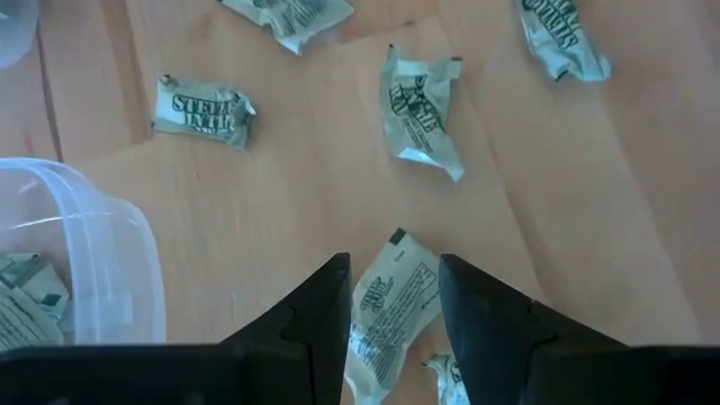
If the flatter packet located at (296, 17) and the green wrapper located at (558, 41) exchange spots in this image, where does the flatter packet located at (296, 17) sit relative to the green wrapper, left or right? right
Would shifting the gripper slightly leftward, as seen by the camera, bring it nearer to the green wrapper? no
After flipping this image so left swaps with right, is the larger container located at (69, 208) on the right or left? right
